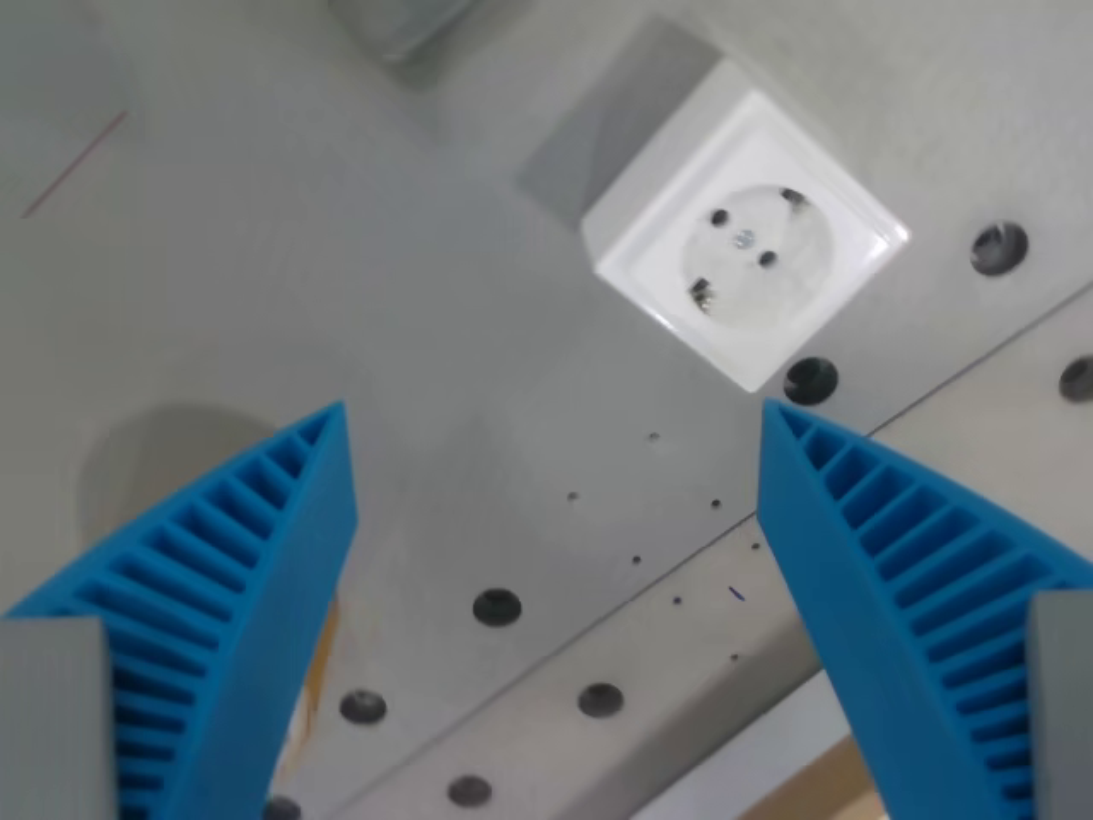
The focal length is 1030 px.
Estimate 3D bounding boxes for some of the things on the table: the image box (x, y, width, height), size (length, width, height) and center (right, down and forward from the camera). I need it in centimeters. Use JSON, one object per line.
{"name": "white power socket", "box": [582, 62, 328, 329], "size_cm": [6.2, 6.0, 5.1], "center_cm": [5.3, -5.3, 29.7]}

